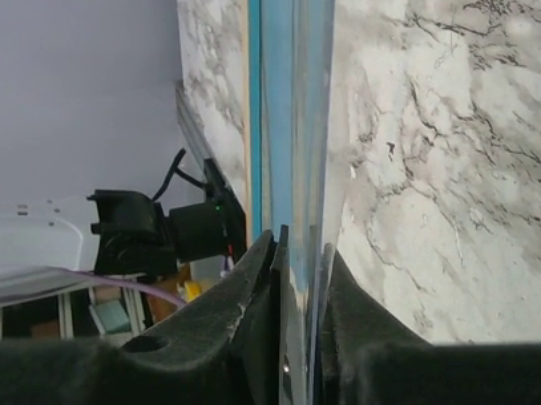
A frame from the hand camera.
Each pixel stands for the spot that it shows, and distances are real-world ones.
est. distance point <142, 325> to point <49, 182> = 2044 millimetres
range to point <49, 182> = 833 millimetres
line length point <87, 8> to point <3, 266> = 363 millimetres
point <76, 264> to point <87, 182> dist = 345 millimetres
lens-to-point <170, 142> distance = 858 millimetres
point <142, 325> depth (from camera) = 2743 millimetres
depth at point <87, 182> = 853 millimetres
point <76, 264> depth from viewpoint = 536 millimetres
